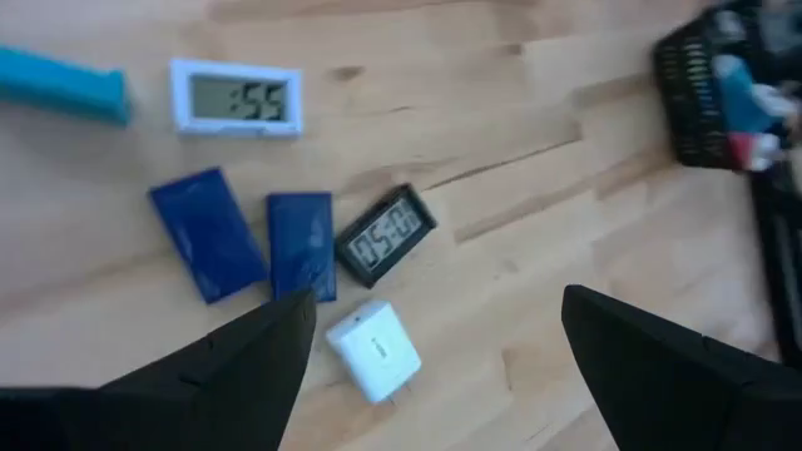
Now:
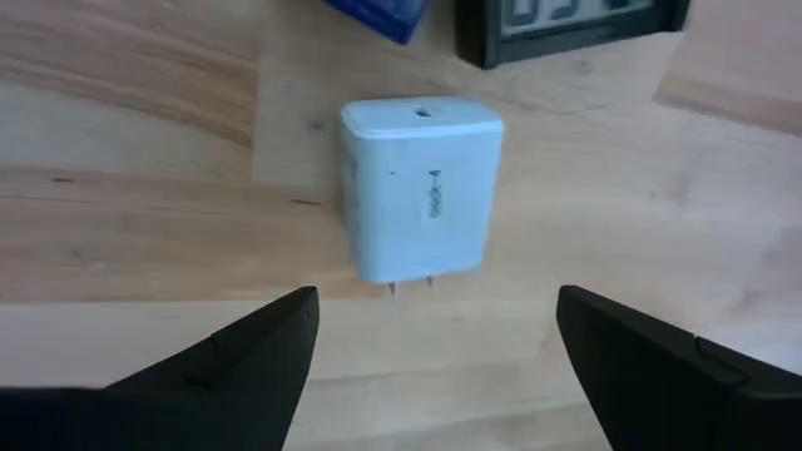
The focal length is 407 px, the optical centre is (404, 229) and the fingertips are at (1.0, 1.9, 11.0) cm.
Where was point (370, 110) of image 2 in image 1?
[335, 330]
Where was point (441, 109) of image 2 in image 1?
[363, 312]
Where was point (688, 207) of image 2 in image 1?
[520, 271]
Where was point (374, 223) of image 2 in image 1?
[361, 375]
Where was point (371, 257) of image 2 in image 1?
[369, 389]
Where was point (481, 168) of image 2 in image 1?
[391, 326]
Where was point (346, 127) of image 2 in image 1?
[329, 342]
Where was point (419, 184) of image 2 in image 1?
[370, 347]
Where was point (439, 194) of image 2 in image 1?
[381, 347]
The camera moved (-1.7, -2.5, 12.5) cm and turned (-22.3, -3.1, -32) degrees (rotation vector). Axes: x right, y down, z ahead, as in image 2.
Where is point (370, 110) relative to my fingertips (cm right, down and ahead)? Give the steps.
Match in image 1: (335, 330)
Lens distortion: small, but the point shifts too little to triangulate reliably
Depth by eye ≈ 10.0 cm
Right of the camera = (x - centre x) * depth / focal length = (370 - 404) * 10.0 / 407 = -0.8 cm
Down from the camera = (y - centre y) * depth / focal length = (110 - 229) * 10.0 / 407 = -2.9 cm
Offset = (right, down, depth) - fingertips = (-0.8, -2.9, 10.0) - (1.0, 1.9, 11.0) = (-1.8, -4.8, -1.0) cm
Would the fingertips close on that exact spot? no
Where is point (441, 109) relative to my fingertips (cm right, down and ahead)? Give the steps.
Match in image 1: (363, 312)
Lens distortion: small
Corrected for the turn = (363, 312) rotated by (22.3, 3.1, 32) degrees = (390, 131)
Shift in x = 390 - 441 = -51 px
Pixels from centre = 390 - 404 = -14 px
Depth = (focal length * move right - pixels from centre * move ahead) / shift = (407 * (-1.7) - (-14) * 12.5) / (-51) = (-691.9 - (-175)) / (-51) = -516.9 / (-51) = 10.1 cm
Right of the camera = (x - centre x) * depth / focal length = (441 - 404) * 10.1 / 407 = 0.9 cm
Down from the camera = (y - centre y) * depth / focal length = (109 - 229) * 10.1 / 407 = -3.0 cm
Offset = (right, down, depth) - fingertips = (0.9, -3.0, 10.1) - (1.0, 1.9, 11.0) = (-0.1, -4.9, -0.9) cm
Would the fingertips close on that exact spot? no
